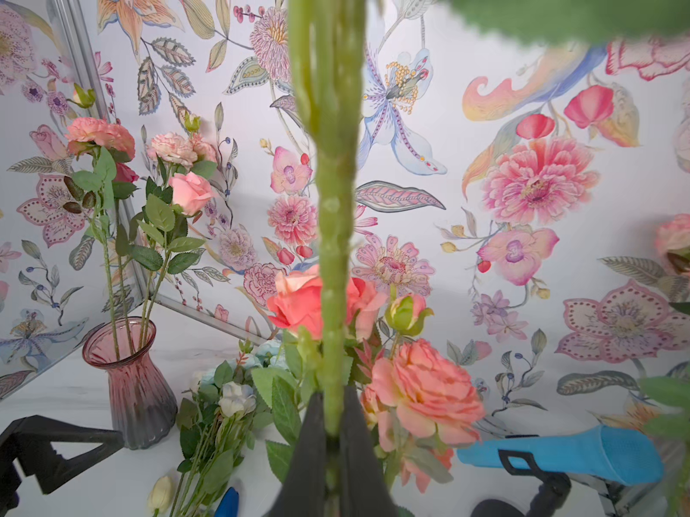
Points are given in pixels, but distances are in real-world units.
Input: Point (275, 486) and point (155, 26): distance?
Output: 80.1 cm
Input: Depth of point (572, 393) from the viewer?
Output: 54.9 cm
Input: Could you tell me how far apart point (326, 463) and point (553, 412) really are?
Output: 67.6 cm
